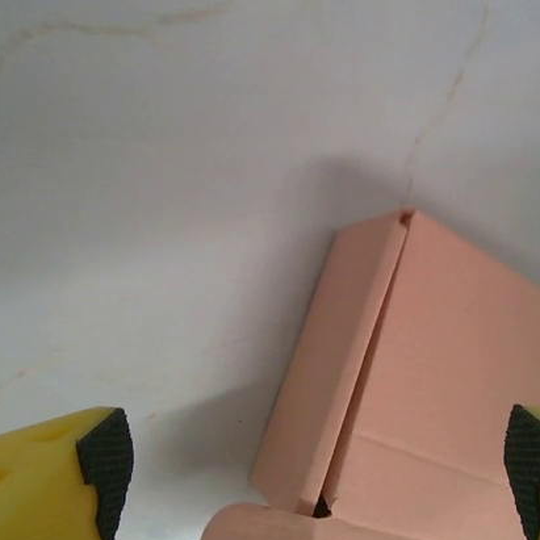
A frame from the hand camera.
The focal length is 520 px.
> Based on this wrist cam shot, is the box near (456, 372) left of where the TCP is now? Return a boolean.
false
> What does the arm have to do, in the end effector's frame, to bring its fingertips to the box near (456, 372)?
0.049 m to the right, 0.049 m down, 0.075 m forward
